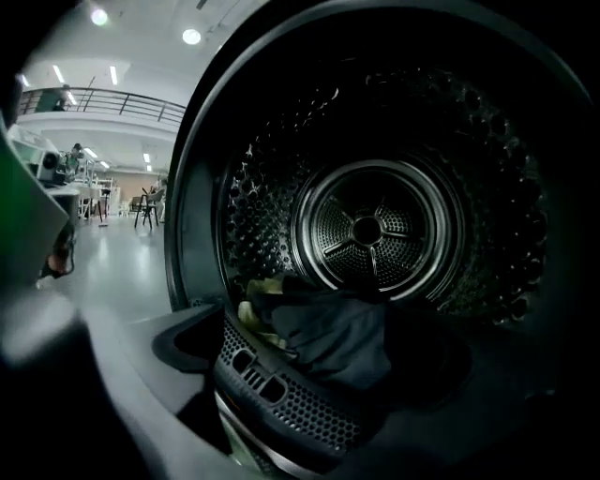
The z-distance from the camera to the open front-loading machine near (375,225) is 436 millimeters.
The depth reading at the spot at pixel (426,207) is 332 millimeters.
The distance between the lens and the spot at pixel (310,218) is 566 millimeters.
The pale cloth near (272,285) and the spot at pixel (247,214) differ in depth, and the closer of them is the pale cloth near (272,285).
